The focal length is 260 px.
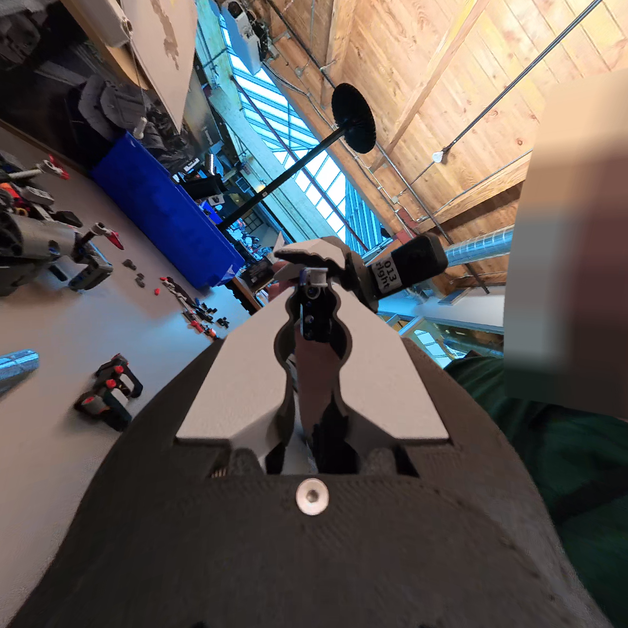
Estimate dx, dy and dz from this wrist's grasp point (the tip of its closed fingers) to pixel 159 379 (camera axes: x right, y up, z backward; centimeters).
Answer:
(-13.8, -7.3, -8.2)

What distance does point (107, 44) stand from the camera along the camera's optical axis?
0.774 feet

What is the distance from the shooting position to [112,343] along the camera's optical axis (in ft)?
0.710

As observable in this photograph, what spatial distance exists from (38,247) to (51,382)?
0.080 m

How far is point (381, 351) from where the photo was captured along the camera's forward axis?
8.8cm

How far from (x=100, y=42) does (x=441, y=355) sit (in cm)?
533.8

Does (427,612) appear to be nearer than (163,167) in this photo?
Yes

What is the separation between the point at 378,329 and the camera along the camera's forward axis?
0.098 metres

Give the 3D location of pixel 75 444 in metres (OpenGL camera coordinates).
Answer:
(-0.126, -0.069, -0.139)

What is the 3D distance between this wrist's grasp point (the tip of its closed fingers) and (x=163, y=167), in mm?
661

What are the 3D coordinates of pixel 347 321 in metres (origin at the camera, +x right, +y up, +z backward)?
(0.013, -0.003, -0.103)

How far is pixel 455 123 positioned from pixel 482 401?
3.657 m

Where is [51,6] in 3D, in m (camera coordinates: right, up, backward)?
(-0.294, 0.345, -0.296)

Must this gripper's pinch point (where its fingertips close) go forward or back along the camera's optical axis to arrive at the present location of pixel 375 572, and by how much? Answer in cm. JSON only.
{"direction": "back", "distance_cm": 11.1}

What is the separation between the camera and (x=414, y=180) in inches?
156.72

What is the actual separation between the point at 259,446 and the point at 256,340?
0.036 meters

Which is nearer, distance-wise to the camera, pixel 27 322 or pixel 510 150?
pixel 27 322

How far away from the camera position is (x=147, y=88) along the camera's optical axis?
291 mm

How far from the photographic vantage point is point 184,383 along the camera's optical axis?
0.253 feet

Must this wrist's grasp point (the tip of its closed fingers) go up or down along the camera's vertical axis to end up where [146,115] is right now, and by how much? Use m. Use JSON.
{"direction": "up", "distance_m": 0.338}

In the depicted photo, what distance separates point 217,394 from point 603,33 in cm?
308.6

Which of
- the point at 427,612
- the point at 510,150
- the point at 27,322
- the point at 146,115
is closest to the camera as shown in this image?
the point at 427,612

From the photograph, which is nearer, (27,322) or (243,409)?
(243,409)

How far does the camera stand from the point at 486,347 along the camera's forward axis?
12.988 feet

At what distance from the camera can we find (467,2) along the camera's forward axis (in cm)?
188.5

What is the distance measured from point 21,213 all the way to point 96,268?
5.4 cm

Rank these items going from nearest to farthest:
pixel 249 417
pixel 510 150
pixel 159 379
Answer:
pixel 249 417 < pixel 159 379 < pixel 510 150
